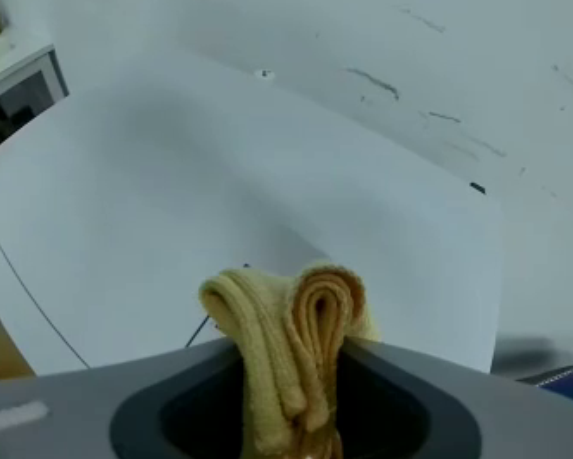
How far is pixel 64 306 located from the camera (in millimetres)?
129

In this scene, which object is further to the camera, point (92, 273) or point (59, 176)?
point (59, 176)

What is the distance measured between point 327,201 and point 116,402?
6.43 inches

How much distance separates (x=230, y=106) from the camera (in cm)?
22.0

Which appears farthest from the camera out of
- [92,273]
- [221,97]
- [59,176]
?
[221,97]

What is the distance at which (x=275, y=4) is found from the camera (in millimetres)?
288

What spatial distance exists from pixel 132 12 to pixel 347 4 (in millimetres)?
477

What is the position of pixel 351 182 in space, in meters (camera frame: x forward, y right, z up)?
(0.195, 0.050, 0.037)

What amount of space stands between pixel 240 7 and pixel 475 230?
423 millimetres

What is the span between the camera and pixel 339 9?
0.844 feet

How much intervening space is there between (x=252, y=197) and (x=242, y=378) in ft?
0.386

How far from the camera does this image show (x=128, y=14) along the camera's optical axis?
16.34 inches

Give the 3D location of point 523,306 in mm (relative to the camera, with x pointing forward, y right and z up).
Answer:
(421, 498, -171)

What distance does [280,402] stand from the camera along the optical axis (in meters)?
0.089

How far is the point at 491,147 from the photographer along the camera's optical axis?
0.276 meters

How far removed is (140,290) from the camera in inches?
5.48

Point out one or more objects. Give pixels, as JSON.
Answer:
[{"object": "cloth", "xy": [285, 351]}]

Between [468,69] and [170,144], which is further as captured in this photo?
[468,69]
